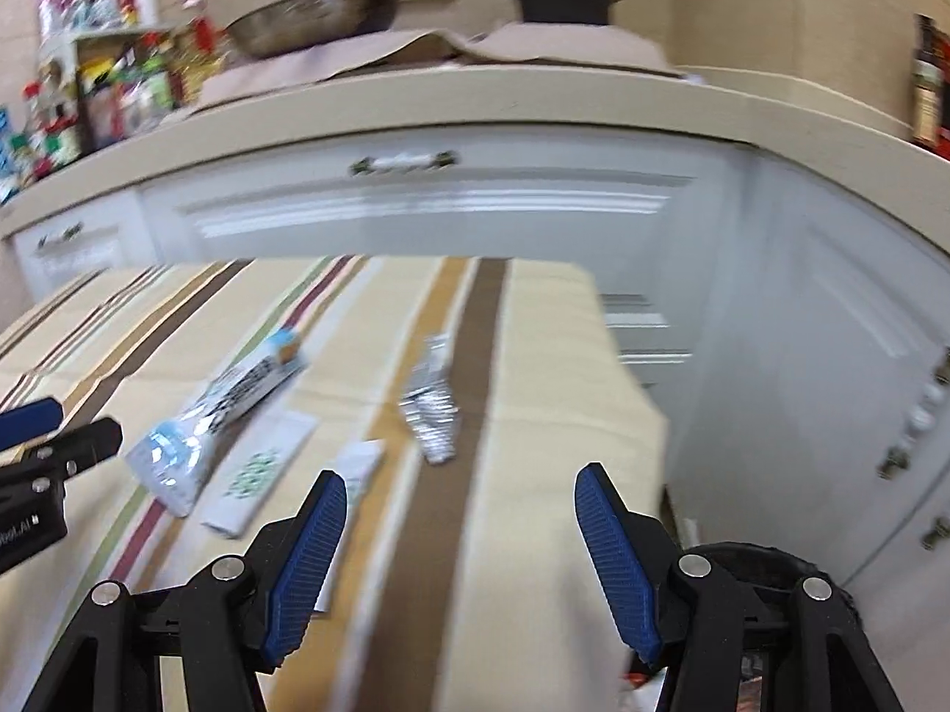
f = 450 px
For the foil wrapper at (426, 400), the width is 3 centimeters.
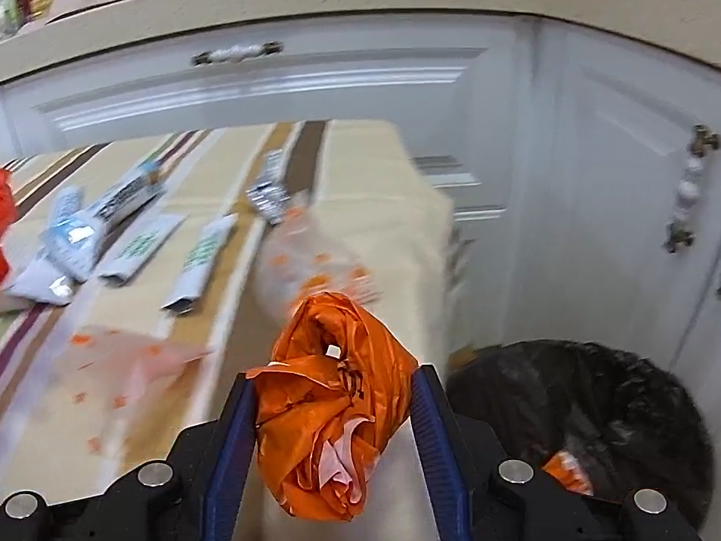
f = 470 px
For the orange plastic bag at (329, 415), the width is 4 centimeters.
